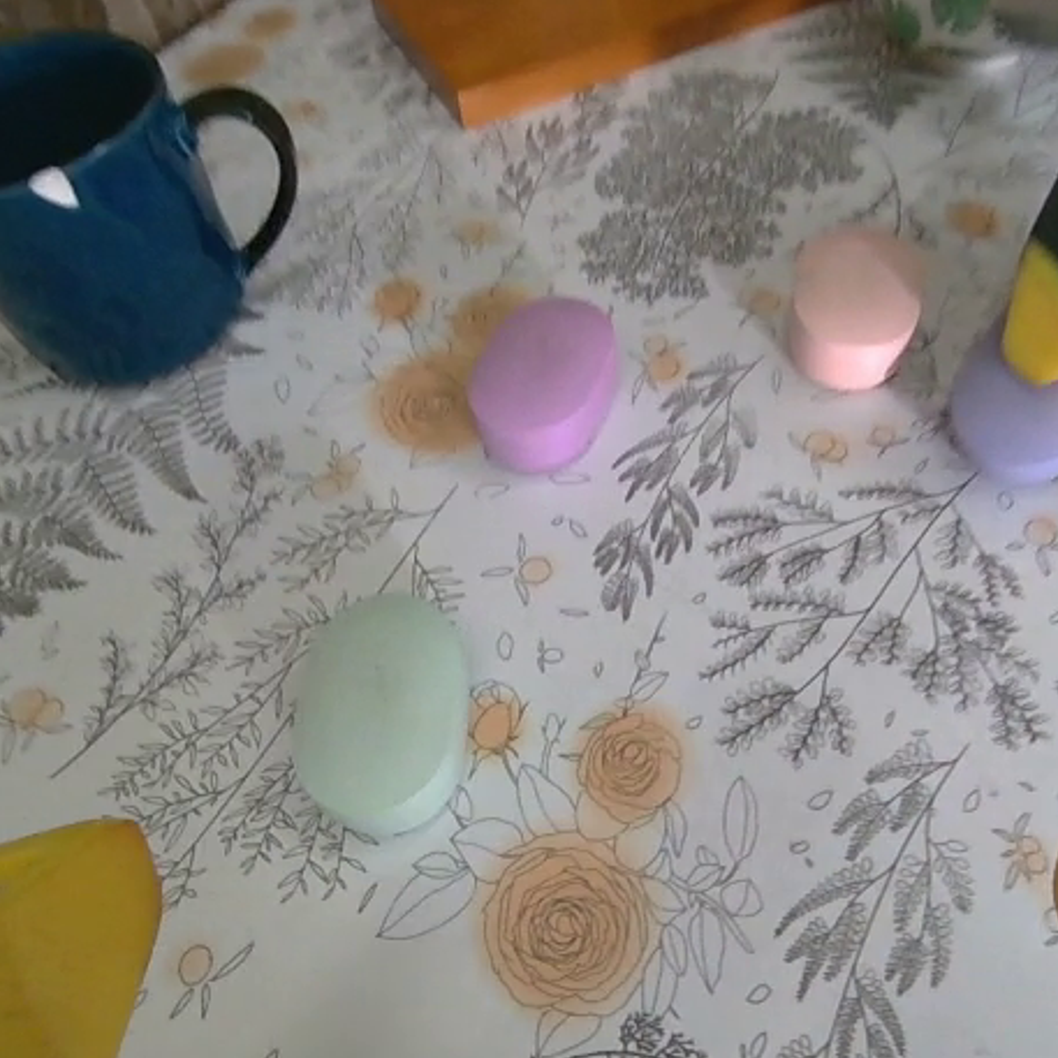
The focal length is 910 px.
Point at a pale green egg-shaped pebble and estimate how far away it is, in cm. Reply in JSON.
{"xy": [385, 677], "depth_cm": 22.3}
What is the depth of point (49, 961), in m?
0.077
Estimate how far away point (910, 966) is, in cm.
20.2
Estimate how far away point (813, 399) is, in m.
0.298
